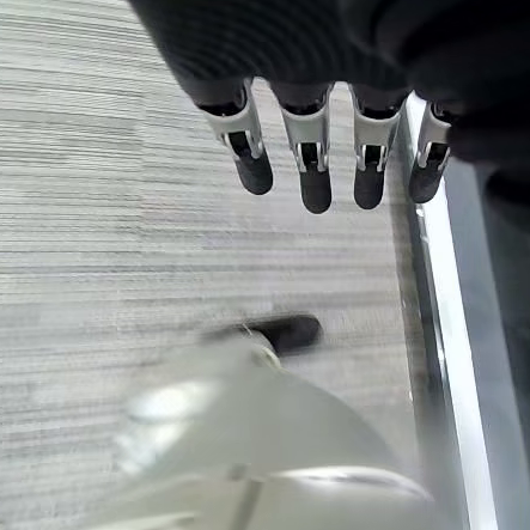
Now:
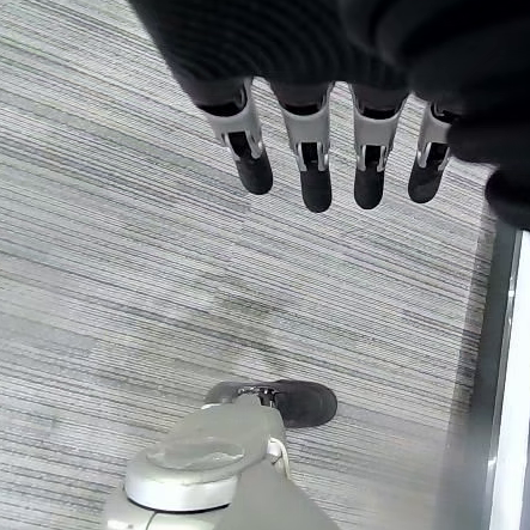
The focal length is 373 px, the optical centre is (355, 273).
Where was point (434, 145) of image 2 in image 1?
on the gripper
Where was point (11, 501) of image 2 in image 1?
[15, 466]
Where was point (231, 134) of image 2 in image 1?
on the gripper
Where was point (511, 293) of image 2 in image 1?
hidden
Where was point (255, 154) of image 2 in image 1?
on the gripper
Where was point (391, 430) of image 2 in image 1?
[336, 294]
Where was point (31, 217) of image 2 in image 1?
out of view
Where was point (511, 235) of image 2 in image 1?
hidden
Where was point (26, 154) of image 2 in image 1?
out of view
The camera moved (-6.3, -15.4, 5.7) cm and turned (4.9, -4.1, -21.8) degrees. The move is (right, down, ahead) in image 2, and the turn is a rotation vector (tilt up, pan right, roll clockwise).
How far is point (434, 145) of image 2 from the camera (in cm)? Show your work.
Same point in image 1: it moves with the camera, so can't triangulate
Estimated depth ≈ 15.1 cm
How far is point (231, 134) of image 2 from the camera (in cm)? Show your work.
Same point in image 1: it moves with the camera, so can't triangulate
Estimated depth ≈ 13.6 cm
